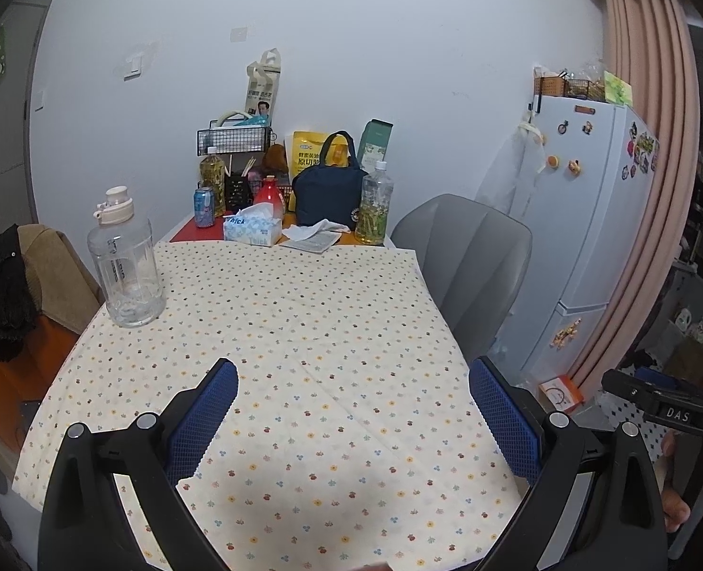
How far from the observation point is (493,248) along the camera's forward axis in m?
0.76

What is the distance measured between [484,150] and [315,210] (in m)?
0.86

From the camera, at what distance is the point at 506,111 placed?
1014mm

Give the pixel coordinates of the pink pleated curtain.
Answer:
(670, 164)

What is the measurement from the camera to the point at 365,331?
19.20 inches

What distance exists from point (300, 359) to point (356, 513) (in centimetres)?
23.4

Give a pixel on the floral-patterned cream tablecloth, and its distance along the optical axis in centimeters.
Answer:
[276,336], 44.5 centimeters

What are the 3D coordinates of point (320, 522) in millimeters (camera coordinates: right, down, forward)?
(-30, 235, 217)

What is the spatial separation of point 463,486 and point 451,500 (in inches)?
0.93

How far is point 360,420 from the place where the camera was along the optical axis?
33.6 cm

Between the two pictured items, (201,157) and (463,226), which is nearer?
(463,226)

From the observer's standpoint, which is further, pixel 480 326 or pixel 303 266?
pixel 480 326

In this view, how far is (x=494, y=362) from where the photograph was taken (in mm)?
1247

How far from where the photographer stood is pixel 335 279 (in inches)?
24.35

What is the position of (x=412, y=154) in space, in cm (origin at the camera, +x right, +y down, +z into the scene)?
(25.1, -53.6, 109.8)

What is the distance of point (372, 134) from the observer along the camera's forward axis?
97.3 centimetres

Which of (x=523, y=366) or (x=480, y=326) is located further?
(x=523, y=366)

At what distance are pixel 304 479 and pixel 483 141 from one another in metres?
1.35

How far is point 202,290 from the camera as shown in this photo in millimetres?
517
